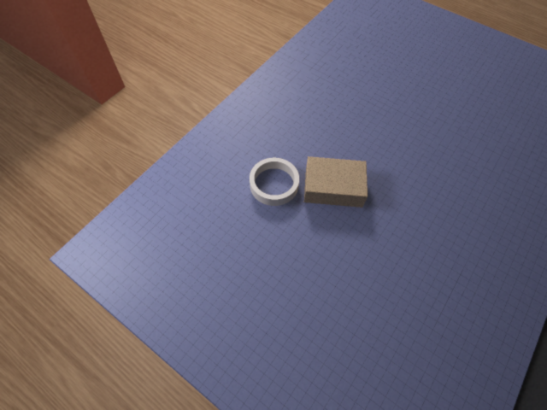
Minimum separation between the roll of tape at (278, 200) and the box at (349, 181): 0.013m
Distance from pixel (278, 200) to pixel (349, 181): 0.134m
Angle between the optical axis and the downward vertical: 29°
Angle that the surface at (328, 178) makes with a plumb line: 90°
